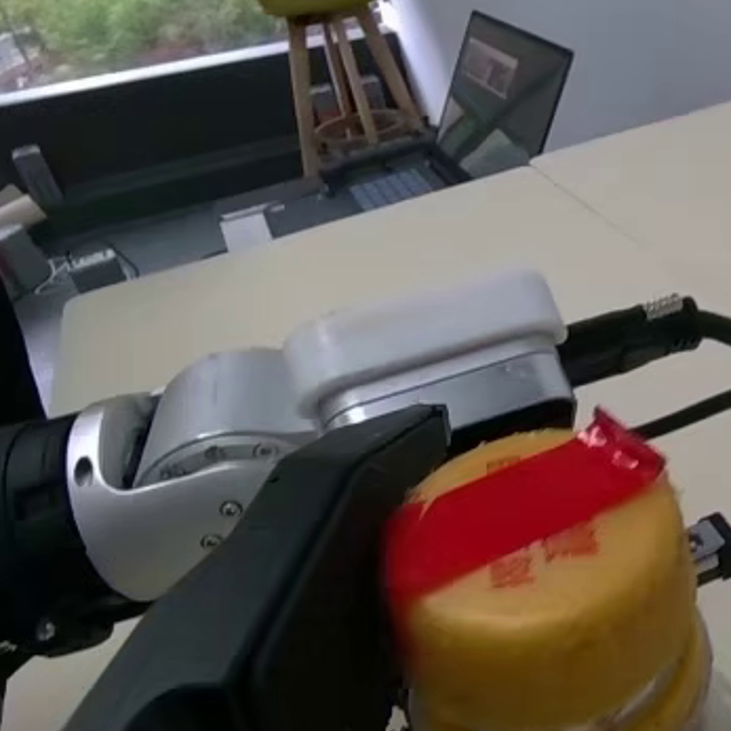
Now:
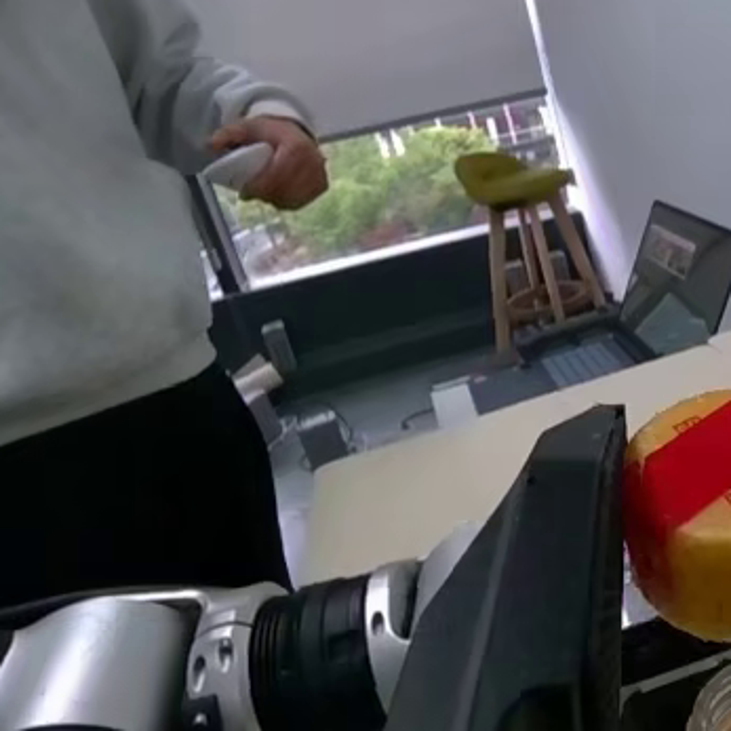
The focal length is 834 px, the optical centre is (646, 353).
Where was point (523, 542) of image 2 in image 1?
on the gripper
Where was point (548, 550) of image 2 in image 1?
on the gripper
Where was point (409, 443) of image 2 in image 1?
[183, 270]
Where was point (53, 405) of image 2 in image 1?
out of view
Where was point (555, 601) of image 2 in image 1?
on the gripper
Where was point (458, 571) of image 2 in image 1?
on the gripper
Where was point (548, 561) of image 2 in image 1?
on the gripper
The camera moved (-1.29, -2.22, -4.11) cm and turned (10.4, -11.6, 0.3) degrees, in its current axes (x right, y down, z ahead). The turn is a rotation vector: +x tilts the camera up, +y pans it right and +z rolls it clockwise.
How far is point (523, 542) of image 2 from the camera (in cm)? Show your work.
Same point in image 1: it moves with the camera, so can't triangulate
Depth ≈ 6.8 cm
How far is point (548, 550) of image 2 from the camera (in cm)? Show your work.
Same point in image 1: it moves with the camera, so can't triangulate
Depth ≈ 6.8 cm
